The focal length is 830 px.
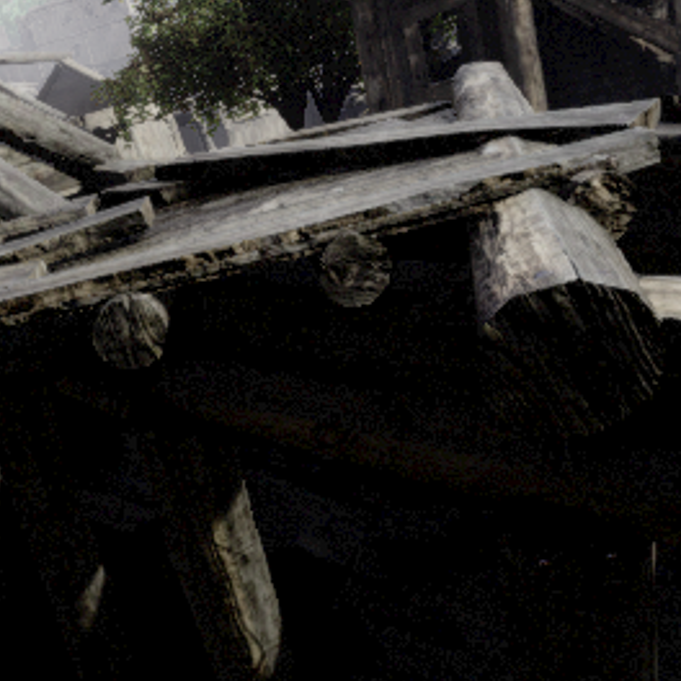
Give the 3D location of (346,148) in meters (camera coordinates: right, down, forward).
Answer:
(0.01, -0.89, 3.88)

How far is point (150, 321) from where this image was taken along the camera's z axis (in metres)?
2.52

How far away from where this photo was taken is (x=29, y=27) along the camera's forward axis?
7306 centimetres

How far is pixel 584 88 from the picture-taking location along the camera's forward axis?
49.5 feet

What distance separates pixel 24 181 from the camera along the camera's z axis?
519 centimetres

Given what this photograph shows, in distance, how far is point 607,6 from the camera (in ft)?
41.6

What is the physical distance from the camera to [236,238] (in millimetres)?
2692

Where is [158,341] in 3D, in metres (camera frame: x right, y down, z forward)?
(-0.58, 0.01, 2.54)

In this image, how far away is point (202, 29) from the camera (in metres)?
17.7

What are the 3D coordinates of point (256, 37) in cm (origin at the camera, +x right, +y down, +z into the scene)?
(-198, -679, 1856)

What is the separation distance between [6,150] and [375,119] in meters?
4.06

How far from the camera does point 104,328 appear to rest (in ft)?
8.24

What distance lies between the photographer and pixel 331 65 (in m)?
22.1
